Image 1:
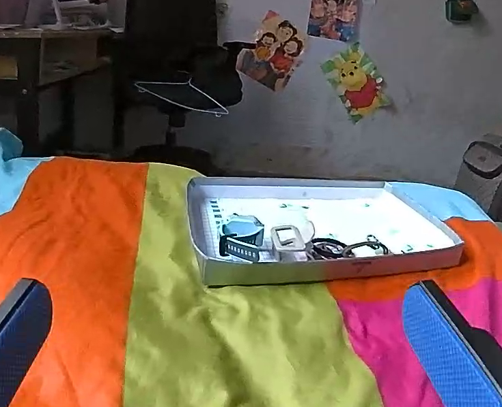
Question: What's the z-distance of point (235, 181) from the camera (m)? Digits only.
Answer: 0.68

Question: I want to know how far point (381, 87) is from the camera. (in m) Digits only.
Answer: 2.21

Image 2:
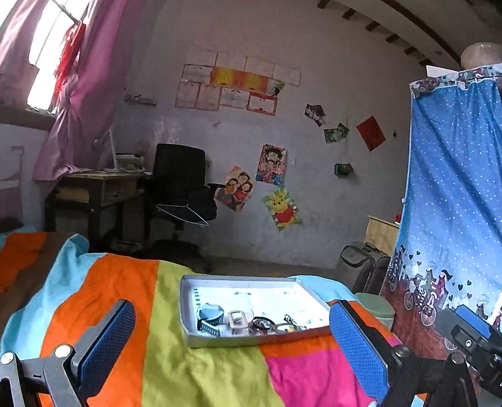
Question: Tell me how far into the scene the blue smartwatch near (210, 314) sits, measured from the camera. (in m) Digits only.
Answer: 0.43

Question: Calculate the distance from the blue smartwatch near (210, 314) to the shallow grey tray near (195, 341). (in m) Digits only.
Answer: 0.08

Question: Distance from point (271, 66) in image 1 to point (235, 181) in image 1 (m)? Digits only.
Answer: 1.63

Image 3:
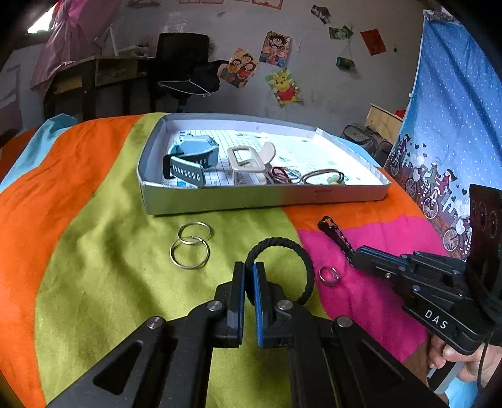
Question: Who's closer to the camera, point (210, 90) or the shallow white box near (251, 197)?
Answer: shallow white box near (251, 197)

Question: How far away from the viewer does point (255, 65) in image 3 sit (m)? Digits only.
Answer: 1.41

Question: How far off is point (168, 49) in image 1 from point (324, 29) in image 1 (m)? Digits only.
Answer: 0.85

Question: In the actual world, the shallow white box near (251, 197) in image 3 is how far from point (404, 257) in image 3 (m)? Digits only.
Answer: 0.16

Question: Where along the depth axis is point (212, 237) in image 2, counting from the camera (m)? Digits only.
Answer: 2.22

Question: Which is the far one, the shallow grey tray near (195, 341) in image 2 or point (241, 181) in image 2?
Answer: point (241, 181) in image 2

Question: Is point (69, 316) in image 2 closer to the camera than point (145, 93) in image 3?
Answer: yep

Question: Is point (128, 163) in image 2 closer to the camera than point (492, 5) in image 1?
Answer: yep

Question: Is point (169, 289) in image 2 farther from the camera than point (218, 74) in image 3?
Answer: nope

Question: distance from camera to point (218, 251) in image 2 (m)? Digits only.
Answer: 2.24

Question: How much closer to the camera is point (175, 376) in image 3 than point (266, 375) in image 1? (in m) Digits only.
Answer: 0.31

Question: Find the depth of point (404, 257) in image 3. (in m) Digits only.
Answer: 0.14

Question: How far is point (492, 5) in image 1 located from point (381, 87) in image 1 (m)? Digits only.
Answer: 0.93

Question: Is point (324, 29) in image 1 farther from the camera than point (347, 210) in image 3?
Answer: yep

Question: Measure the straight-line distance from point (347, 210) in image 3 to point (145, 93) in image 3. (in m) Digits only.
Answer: 2.03

